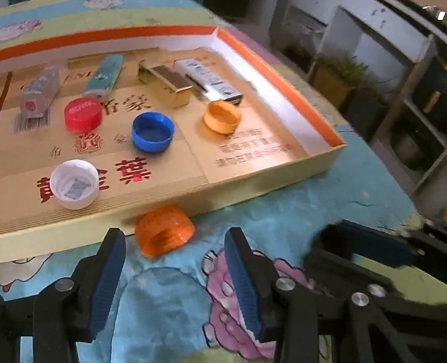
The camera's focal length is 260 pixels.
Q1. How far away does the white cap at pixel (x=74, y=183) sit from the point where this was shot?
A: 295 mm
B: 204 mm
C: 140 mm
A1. C

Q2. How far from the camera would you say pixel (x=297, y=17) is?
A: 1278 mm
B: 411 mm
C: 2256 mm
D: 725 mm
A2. A

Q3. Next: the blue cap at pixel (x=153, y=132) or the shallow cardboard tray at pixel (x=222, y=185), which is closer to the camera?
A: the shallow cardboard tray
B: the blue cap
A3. A

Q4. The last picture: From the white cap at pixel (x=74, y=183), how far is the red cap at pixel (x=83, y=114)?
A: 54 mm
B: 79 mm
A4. A

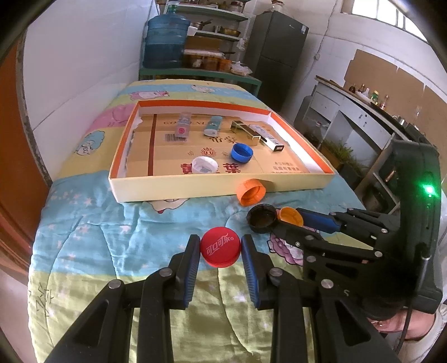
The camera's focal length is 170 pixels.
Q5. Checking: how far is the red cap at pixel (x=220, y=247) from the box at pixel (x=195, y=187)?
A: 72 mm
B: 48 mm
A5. A

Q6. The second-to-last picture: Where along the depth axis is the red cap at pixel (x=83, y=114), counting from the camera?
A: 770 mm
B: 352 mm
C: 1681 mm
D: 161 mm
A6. D

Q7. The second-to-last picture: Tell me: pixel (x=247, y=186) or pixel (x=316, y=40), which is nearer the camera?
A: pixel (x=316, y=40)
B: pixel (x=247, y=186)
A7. B

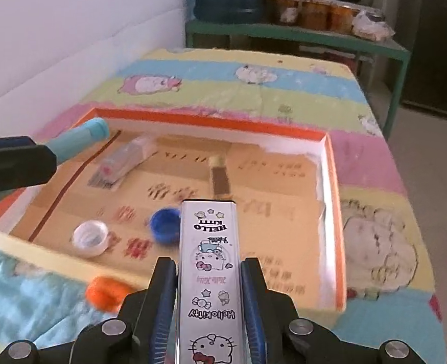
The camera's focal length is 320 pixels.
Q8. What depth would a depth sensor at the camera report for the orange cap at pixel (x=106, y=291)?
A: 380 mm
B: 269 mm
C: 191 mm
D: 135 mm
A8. C

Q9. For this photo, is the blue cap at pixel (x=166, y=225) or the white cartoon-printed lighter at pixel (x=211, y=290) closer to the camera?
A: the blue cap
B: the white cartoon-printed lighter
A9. B

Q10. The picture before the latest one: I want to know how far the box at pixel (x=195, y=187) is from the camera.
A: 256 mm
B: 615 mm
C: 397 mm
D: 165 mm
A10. D

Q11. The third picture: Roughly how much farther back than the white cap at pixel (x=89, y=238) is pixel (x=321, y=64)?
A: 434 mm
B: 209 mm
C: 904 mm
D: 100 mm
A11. A

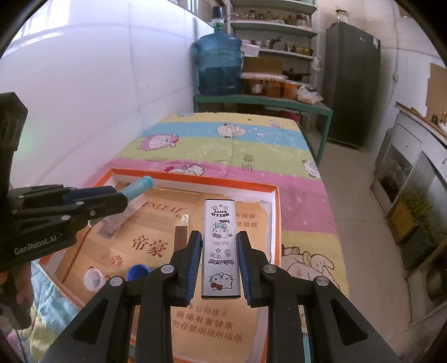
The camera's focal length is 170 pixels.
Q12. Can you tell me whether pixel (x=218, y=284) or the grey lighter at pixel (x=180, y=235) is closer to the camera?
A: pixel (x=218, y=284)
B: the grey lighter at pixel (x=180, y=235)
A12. A

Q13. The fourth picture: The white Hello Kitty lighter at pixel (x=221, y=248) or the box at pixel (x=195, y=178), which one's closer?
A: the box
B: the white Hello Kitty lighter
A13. B

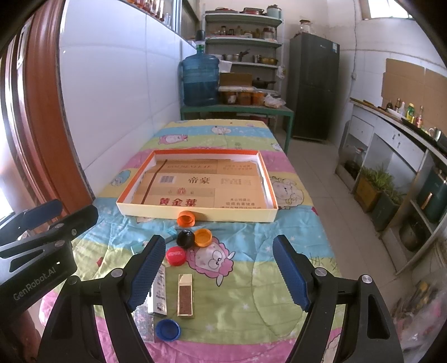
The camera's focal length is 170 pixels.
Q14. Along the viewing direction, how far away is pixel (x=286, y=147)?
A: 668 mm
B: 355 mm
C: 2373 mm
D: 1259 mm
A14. D

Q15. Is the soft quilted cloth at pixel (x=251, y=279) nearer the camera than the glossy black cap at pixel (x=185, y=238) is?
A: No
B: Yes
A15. B

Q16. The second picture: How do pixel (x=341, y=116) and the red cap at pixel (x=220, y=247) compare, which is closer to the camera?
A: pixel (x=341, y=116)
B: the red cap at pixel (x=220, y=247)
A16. B

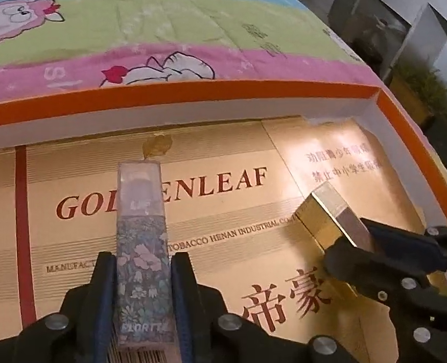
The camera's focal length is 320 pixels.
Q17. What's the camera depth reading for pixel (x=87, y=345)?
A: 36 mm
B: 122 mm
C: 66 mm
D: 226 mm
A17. C

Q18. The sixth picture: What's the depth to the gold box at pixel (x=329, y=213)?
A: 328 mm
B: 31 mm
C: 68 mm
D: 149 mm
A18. D

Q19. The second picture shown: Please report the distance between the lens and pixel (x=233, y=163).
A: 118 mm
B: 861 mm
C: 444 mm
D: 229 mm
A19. D

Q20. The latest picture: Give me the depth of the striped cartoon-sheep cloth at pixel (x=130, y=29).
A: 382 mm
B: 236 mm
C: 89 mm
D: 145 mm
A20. B

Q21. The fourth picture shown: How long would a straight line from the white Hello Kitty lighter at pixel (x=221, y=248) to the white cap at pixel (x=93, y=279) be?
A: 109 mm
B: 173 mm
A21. B

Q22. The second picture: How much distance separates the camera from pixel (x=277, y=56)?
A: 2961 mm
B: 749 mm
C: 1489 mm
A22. C

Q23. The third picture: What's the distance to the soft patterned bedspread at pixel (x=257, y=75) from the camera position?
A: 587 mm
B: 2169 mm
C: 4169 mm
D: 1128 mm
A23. A

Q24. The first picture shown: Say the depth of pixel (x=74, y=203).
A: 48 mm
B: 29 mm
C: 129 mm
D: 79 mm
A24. C

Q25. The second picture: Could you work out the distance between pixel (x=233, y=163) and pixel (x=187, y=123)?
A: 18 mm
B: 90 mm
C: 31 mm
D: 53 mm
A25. B

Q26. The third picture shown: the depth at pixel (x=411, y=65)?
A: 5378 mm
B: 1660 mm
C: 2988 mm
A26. B

